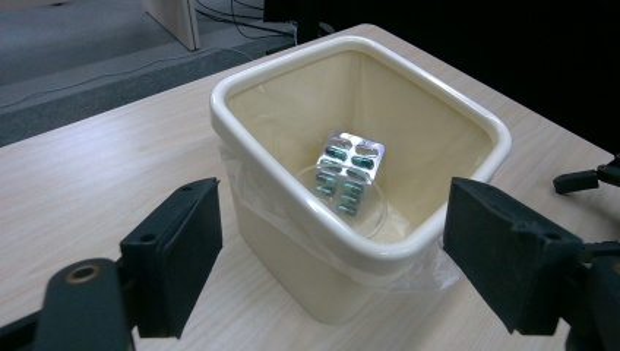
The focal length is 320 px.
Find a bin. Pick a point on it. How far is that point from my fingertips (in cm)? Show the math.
Where the fingertips would meet: at (337, 196), depth ≈ 11.4 cm
Bin: at (341, 85), depth ≈ 28.7 cm
Forward = object depth − fingertip depth = 28.7 − 11.4 = 17.3 cm
Right of the fingertips ≈ 1.9 cm
Down from the fingertips ≈ -8.9 cm
Straight-line distance = √(forward² + right² + down²) = √(17.3² + 1.9² + (-8.9)²) = 19.5 cm
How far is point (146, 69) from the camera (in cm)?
150.7
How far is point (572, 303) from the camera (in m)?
0.064
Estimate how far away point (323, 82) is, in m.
0.275
